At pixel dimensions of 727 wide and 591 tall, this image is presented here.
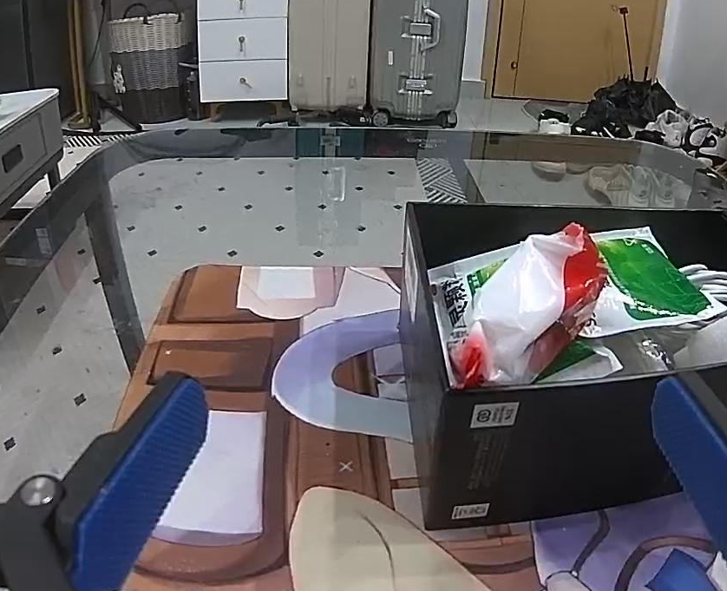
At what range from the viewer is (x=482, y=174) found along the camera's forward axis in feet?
1.864

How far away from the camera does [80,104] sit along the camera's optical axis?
1991 mm

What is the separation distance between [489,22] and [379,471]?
2.392 m

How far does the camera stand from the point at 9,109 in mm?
956

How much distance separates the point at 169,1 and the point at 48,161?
117.1 centimetres

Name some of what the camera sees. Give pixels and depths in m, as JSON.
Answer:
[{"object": "printed mat", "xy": [278, 528], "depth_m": 0.181}, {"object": "black box", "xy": [565, 449], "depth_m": 0.155}]

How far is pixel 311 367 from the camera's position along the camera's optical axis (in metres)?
0.253

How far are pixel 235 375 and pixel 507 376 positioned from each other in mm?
148

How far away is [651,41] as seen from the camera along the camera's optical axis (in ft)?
7.081

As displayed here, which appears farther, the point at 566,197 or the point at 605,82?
the point at 605,82

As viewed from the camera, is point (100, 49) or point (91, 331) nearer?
point (91, 331)

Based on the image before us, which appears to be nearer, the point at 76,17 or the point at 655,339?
the point at 655,339

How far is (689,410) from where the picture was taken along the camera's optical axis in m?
0.086

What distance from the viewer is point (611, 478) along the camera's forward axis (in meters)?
0.168

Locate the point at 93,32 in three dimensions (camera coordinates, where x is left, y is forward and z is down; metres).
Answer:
(1.229, 1.916, -1.083)

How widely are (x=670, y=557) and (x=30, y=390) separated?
0.310m

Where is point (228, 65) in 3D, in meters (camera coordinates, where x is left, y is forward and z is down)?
(0.522, 1.806, -0.830)

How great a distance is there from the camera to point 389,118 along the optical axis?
1931 millimetres
